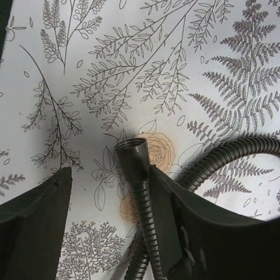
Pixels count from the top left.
Ignoring sideways offset, the threaded nut at pixel x=132, y=153 is ahead of the fingertips along the gripper's axis by 0.3 inches.
To line up with the threaded nut at pixel x=132, y=153, the gripper must shift right.
